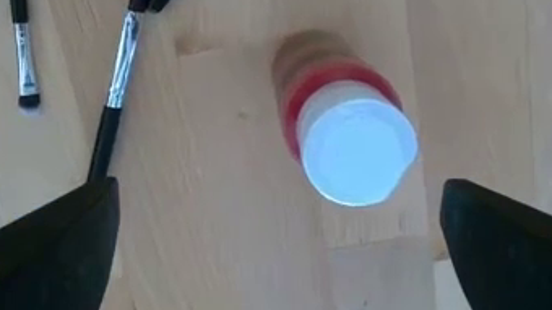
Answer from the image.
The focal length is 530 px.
Prompt: What depth would a depth sensor at the camera report for the point at (96, 187)?
Response: 9.7 centimetres

Prompt: Would you say the point at (265, 59) lies more than 10 centimetres from where the camera is?
Response: yes

Prompt: Is the point at (531, 104) less than 10 centimetres away from where the picture was taken?
Response: no

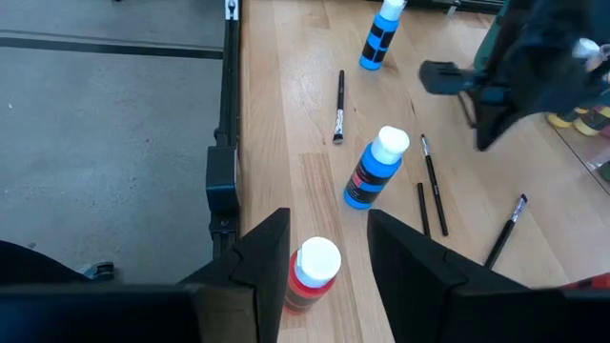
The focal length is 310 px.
Prompt: What depth would a depth sensor at the camera report for the point at (381, 79)?
Response: 46.0 centimetres

Prompt: Would you say the point at (582, 115) lies more than 70 centimetres from where the camera is?
Response: no

Prompt: Is the point at (538, 34) less than 15 centimetres away from where the picture was taken?
Response: no

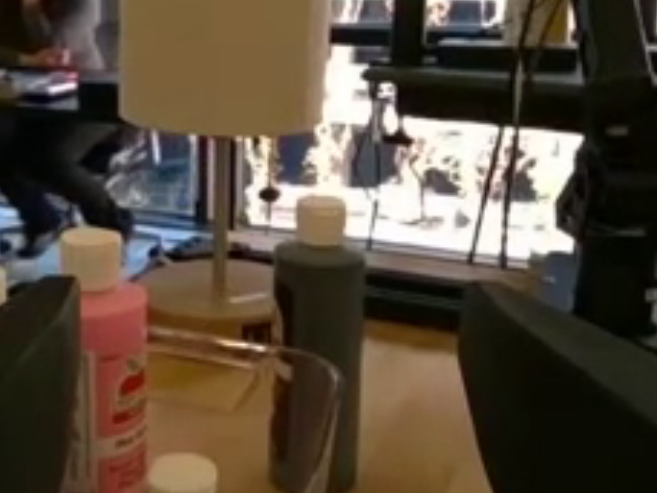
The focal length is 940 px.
Prompt: What depth would a depth sensor at the camera report for the point at (638, 252)?
Response: 71.5 centimetres

Prompt: Would you say the point at (255, 379) lies more than 50 centimetres from where the camera is?
Response: yes

Prompt: Is the point at (165, 399) less than 30 centimetres away from where the picture was taken?
Response: no

